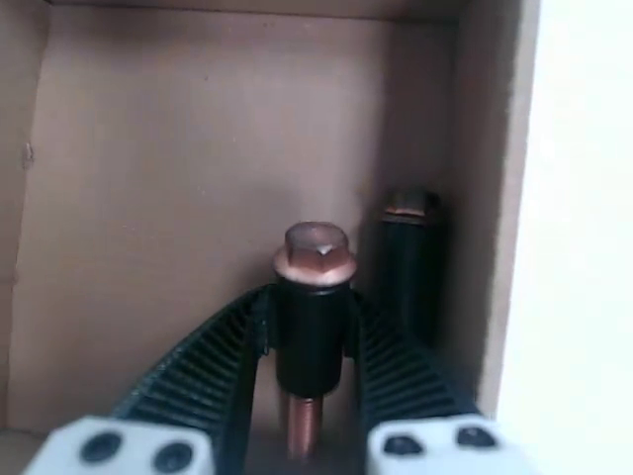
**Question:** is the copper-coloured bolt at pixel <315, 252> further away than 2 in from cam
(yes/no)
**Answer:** yes

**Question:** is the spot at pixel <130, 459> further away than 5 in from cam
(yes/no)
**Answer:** no

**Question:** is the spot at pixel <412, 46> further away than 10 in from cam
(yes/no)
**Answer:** no

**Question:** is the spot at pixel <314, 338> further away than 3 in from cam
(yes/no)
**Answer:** yes

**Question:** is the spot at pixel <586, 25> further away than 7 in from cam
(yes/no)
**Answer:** no

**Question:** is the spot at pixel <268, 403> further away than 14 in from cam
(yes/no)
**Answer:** no

